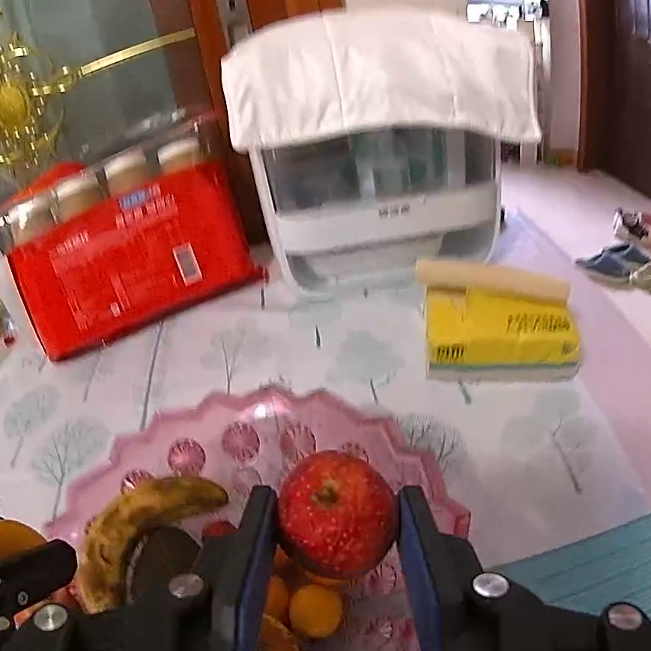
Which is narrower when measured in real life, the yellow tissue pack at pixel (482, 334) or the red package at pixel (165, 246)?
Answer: yellow tissue pack
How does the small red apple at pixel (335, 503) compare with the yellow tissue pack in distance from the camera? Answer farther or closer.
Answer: closer
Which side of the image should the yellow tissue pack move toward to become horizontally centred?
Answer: left
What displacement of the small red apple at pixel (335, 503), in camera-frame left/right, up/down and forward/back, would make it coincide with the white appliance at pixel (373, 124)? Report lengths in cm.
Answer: 3.2 right, 24.4 up, 24.0 forward
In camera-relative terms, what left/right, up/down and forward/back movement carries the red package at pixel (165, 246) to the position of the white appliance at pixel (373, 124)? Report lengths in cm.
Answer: 22.8 right, 6.3 up, 14.3 back
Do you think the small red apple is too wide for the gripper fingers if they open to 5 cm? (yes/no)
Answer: No
